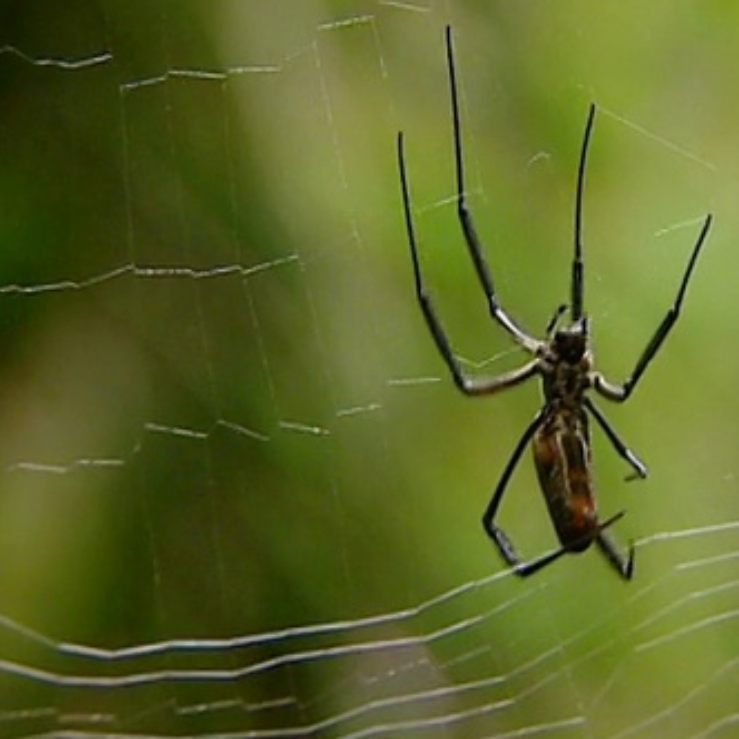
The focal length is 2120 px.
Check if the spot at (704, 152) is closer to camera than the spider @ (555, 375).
no
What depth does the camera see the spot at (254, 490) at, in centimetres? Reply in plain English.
The distance from the camera to the spot at (254, 490) is 38.1 cm.
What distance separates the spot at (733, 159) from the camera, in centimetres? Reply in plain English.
The z-distance from the camera to the spot at (733, 159) is 44.4 cm.
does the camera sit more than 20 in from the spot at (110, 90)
no
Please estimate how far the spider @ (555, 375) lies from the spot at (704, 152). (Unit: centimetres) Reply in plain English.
The spider @ (555, 375) and the spot at (704, 152) are 8.3 cm apart.
